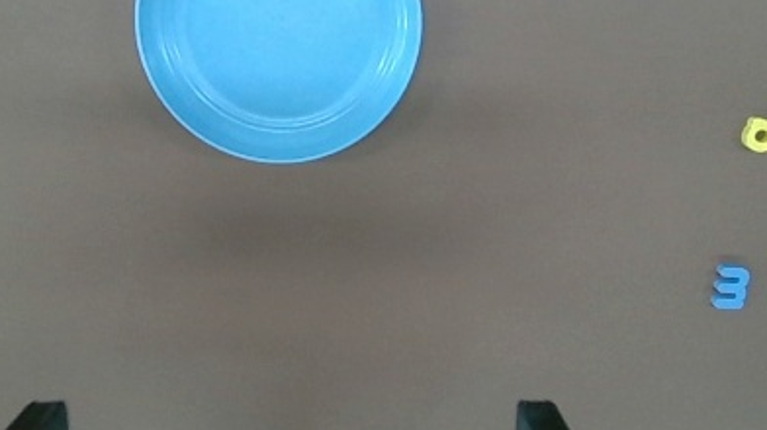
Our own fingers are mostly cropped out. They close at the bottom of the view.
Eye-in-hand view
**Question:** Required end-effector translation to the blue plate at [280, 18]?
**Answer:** Left 3.4 cm / up 10.9 cm / forward 38.8 cm

